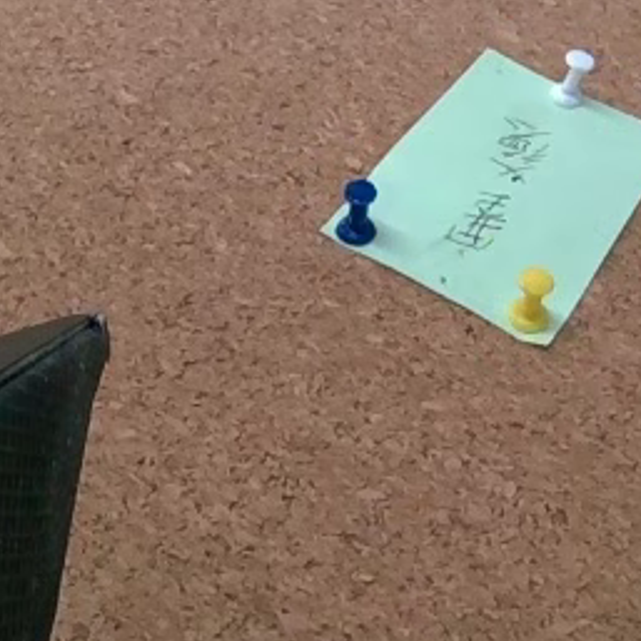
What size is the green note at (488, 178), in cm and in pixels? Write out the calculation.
Real size ≈ 5.0 cm
Opposite edges: (404, 135), (612, 243)
Size in pixels = √((612 − 404)² + (243 − 135)²) = 234 px
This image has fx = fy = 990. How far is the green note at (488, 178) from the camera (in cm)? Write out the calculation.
Distance from the camera = focal length × real size ÷ size in pixels = 990 × 5.0 ÷ 234 = 21.2 cm
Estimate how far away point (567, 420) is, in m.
0.171
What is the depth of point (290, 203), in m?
0.200
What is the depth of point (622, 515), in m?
0.160
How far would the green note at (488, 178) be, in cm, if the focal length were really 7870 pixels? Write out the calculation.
Distance from the camera = focal length × real size ÷ size in pixels = 7870 × 5.0 ÷ 234 = 168.2 cm
